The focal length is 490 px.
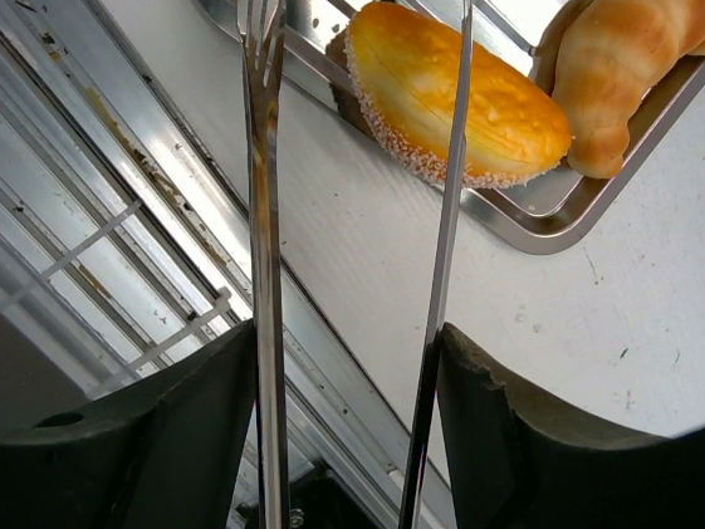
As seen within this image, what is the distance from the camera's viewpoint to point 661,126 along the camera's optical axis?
275 millimetres

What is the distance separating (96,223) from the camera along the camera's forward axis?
10.21 inches

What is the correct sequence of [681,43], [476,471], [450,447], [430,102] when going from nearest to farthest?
[476,471] → [450,447] → [430,102] → [681,43]

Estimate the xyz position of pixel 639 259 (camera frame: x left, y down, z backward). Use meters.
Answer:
(-0.186, -0.003, -0.311)

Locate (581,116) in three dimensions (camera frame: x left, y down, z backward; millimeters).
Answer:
(-115, -75, -245)

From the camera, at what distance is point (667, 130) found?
0.277 metres

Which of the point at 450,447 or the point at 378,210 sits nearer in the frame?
the point at 450,447

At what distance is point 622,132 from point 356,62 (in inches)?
5.70

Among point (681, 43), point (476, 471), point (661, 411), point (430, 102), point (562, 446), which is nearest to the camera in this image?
point (562, 446)

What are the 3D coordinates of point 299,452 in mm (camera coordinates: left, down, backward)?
(34, 123, -318)

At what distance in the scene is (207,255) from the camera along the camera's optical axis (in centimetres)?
27.4

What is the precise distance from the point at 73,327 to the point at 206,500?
212mm

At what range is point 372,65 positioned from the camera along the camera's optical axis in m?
0.201

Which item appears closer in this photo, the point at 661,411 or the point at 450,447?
the point at 450,447

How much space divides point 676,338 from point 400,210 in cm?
22.6

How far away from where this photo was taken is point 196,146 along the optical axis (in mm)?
255

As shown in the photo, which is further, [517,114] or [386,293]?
[386,293]

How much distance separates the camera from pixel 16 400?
28.3 centimetres

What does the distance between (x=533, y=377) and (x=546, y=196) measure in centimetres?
12.3

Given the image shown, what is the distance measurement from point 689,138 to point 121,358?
0.361m

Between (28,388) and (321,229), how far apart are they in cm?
19.0

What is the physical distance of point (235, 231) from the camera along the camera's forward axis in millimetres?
272

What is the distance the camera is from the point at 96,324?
0.902 feet
